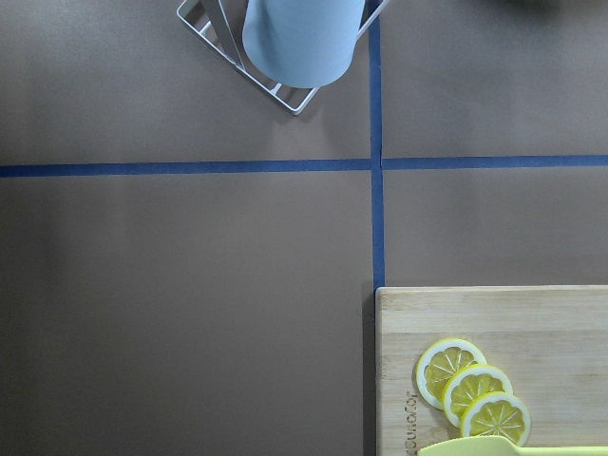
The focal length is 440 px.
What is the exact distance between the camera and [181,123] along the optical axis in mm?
380

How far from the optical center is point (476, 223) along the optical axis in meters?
0.38

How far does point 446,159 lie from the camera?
381mm

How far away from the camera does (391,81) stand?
1.251 ft

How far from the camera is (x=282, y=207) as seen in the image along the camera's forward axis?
14.94 inches

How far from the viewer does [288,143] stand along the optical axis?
0.38 meters

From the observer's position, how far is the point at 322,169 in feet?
1.25

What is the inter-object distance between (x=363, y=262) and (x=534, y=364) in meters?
0.16

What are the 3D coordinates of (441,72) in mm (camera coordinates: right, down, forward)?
(118, -136, 382)

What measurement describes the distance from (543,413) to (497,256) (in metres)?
0.13

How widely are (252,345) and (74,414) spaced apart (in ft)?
0.53

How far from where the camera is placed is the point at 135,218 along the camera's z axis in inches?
14.90

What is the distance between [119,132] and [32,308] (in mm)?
168

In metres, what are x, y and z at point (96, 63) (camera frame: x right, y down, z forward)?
(-0.179, -0.144, 0.380)

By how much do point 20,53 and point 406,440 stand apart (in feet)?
1.52

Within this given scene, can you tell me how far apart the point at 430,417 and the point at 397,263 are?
12.9 cm

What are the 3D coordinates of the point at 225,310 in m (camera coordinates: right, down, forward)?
(-0.067, 0.068, 0.378)

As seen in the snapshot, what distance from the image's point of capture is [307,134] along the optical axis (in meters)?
0.38
